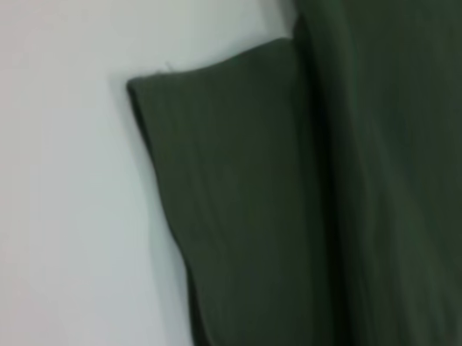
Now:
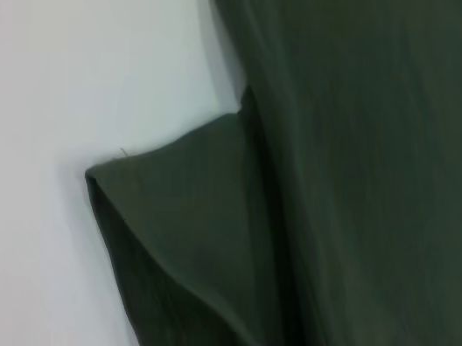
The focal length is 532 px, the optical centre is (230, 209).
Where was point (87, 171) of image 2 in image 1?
[129, 82]
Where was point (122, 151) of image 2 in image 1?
[167, 65]
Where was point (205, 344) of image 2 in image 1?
[247, 278]
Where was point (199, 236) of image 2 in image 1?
[245, 164]
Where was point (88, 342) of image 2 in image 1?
[124, 262]
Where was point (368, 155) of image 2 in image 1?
[423, 100]
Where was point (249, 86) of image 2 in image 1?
[303, 13]
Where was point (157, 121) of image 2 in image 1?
[205, 39]
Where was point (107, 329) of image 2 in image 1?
[144, 251]
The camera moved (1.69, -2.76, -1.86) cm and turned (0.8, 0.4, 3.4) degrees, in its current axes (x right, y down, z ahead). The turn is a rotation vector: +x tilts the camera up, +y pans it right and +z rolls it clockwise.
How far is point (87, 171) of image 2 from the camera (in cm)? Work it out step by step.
In image 1: (129, 82)
Lens distortion: small
With the camera's turn undone = (129, 82) rotated by (-0.8, -0.4, -3.4) degrees = (118, 96)
Disparity in y = 96 - 171 = -75 px
Pixels from centre = 96 - 209 = -113 px
Depth = (focal length · move down - pixels from centre · move ahead) / disparity = (532 · (-2.76) - (-113) · (-1.86)) / (-75) = (-1468.32 - 210.18) / (-75) = -1678.5 / (-75) = 22.4 cm
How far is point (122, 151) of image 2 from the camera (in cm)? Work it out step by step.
In image 1: (167, 65)
Lens distortion: small
With the camera's turn undone = (167, 65) rotated by (-0.8, -0.4, -3.4) degrees = (155, 77)
Disparity in y = 77 - 151 = -74 px
Pixels from centre = 77 - 209 = -132 px
Depth = (focal length · move down - pixels from centre · move ahead) / disparity = (532 · (-2.76) - (-132) · (-1.86)) / (-74) = (-1468.32 - 245.52) / (-74) = -1713.84 / (-74) = 23.2 cm
